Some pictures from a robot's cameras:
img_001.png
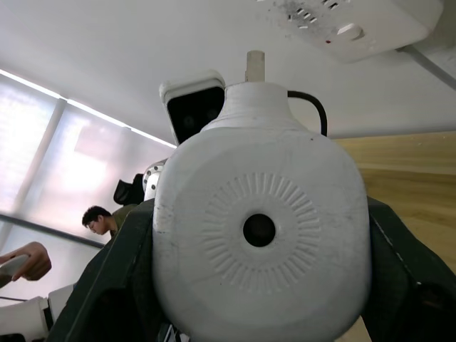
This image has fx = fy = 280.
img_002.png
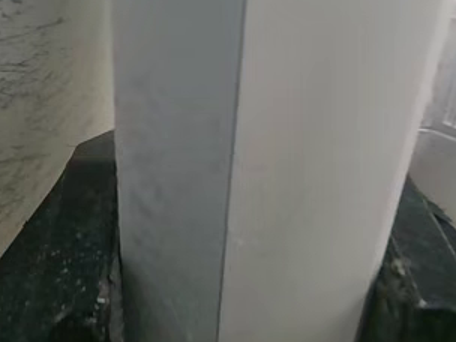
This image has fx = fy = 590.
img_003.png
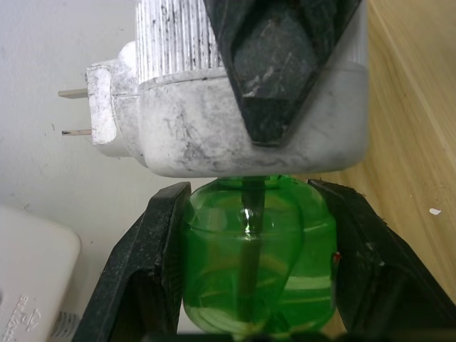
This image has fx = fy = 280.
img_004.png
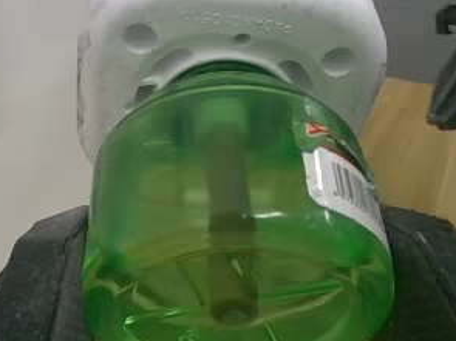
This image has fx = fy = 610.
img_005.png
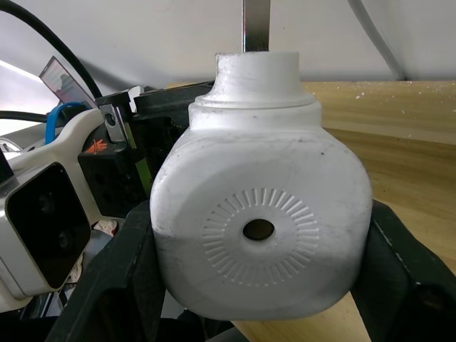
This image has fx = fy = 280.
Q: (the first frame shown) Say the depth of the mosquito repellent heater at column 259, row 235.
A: 7.3cm
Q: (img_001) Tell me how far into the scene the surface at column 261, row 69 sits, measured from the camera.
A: 11.4cm
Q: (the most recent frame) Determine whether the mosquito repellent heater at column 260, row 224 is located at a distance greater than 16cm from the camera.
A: no
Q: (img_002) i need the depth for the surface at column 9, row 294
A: 6.2cm
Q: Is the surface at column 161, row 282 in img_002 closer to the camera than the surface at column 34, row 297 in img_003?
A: yes
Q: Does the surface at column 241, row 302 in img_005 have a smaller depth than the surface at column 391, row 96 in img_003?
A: yes
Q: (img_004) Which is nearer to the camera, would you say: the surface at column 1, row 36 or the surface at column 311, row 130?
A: the surface at column 311, row 130
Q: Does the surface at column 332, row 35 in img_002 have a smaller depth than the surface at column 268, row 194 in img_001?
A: yes
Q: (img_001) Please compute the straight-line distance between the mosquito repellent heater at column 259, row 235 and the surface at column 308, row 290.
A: 1.8cm
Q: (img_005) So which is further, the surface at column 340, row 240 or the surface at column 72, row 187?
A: the surface at column 72, row 187
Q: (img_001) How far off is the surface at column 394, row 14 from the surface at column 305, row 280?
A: 19.1cm
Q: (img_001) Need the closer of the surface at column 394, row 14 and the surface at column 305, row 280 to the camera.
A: the surface at column 305, row 280
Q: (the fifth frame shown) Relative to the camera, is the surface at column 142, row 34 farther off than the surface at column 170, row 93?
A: yes
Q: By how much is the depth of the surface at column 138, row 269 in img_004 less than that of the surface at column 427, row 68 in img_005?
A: 17.4cm
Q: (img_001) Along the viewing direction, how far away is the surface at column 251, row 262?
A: 7.0cm
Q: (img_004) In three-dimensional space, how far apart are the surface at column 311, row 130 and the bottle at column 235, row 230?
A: 2.1cm
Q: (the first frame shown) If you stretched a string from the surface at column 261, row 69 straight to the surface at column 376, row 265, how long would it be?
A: 8.3cm
